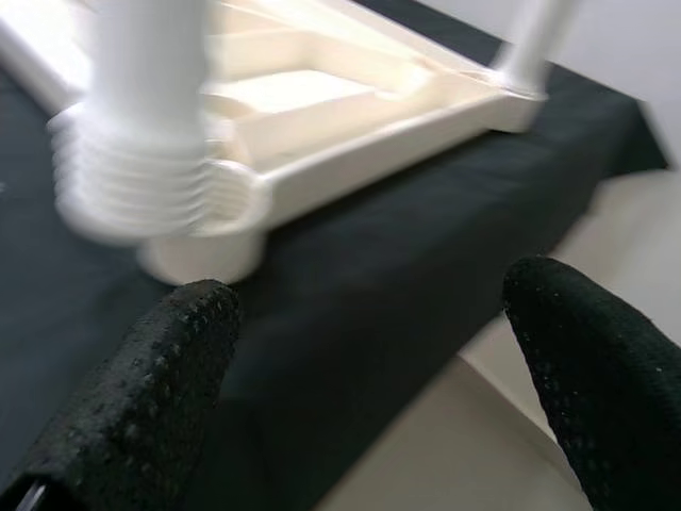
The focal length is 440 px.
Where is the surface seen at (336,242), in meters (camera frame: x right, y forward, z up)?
(-0.004, 0.232, 0.006)

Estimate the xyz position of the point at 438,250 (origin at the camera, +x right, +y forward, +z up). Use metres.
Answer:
(0.054, 0.250, 0.002)

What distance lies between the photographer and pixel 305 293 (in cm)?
20.3

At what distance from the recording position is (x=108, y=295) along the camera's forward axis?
180mm

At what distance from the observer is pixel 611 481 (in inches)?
2.62

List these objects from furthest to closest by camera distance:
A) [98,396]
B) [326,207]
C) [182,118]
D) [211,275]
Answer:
[326,207]
[211,275]
[182,118]
[98,396]

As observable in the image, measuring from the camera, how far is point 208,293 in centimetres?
8.8

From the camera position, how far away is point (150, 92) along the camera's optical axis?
0.129m

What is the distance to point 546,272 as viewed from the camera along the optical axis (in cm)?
8.8

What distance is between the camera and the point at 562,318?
7.9 centimetres

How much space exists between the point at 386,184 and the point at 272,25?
0.209m

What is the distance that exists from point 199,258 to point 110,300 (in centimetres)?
4.1

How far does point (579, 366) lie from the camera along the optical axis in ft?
0.244

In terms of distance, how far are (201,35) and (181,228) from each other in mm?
65

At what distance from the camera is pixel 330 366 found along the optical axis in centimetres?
19.0

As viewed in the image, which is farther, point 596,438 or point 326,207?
point 326,207

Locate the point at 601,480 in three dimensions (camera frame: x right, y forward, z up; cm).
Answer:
(4.1, 6.8, -3.6)

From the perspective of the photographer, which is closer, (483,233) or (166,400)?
(166,400)

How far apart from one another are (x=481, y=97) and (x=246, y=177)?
0.904 feet

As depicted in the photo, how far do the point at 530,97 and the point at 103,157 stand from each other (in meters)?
0.361

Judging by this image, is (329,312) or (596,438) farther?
(329,312)

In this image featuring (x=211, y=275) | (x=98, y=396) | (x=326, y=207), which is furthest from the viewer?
(x=326, y=207)

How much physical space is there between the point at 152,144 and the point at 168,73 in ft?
0.070
